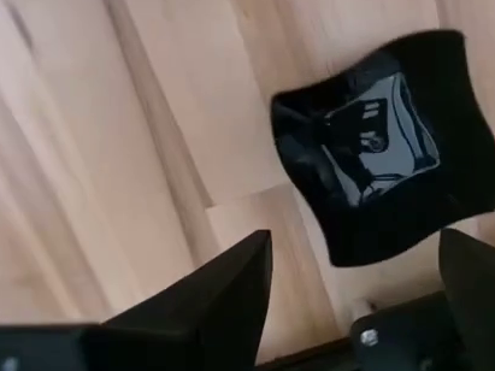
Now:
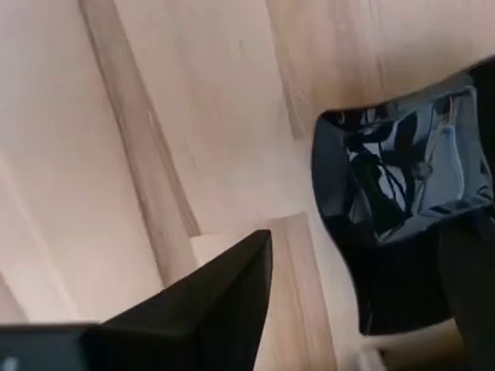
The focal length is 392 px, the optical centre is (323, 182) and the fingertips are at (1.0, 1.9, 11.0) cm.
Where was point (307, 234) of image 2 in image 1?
[292, 199]
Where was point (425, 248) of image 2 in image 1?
[391, 201]
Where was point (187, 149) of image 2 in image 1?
[197, 141]
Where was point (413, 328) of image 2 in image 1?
[386, 257]
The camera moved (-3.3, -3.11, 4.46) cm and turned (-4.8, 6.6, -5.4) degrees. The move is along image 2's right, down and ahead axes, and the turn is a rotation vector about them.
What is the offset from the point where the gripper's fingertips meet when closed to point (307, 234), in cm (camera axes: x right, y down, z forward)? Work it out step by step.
In image 1: (292, 199)
Lens distortion: small
With the camera's turn undone = (292, 199) rotated by (4.8, -6.6, 5.4) degrees = (246, 161)
Parallax in y = 161 - 234 = -73 px
Pixels from centre = 161 - 182 = -21 px
Depth = (focal length * move down - pixels from centre * move ahead) / parallax = (392 * (-3.11) - (-21) * 4.46) / (-73) = (-1219.12 - (-93.66)) / (-73) = -1125.46 / (-73) = 15.4 cm
Right of the camera = (x - centre x) * depth / focal length = (307 - 323) * 15.4 / 392 = -0.6 cm
Down from the camera = (y - centre y) * depth / focal length = (234 - 182) * 15.4 / 392 = 2.0 cm
Offset = (right, down, depth) - fingertips = (-0.6, 2.0, 15.4) - (1.0, 1.9, 11.0) = (-1.6, 0.1, 4.4) cm
Between the fingers? no
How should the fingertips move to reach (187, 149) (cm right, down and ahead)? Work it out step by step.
In image 1: (197, 141)
Lens distortion: small
With the camera's turn undone = (197, 141) rotated by (4.8, -6.6, 5.4) degrees = (149, 90)
Parallax in y = 90 - 149 = -59 px
Pixels from centre = 90 - 182 = -92 px
Depth = (focal length * move down - pixels from centre * move ahead) / parallax = (392 * (-3.11) - (-92) * 4.46) / (-59) = (-1219.12 - (-410.32)) / (-59) = -808.8 / (-59) = 13.7 cm
Right of the camera = (x - centre x) * depth / focal length = (187 - 323) * 13.7 / 392 = -4.8 cm
Down from the camera = (y - centre y) * depth / focal length = (149 - 182) * 13.7 / 392 = -1.2 cm
Offset = (right, down, depth) - fingertips = (-4.8, -1.2, 13.7) - (1.0, 1.9, 11.0) = (-5.8, -3.1, 2.7) cm
Between the fingers? no
